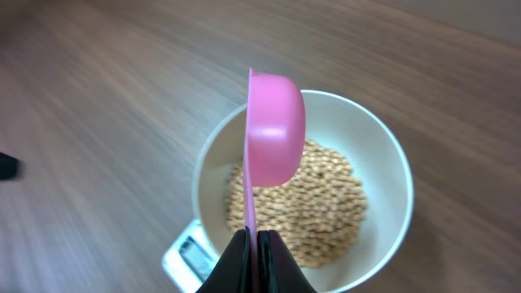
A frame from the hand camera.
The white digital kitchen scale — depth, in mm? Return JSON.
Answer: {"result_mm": 277}
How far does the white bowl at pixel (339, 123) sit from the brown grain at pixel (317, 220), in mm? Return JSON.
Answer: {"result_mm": 90}
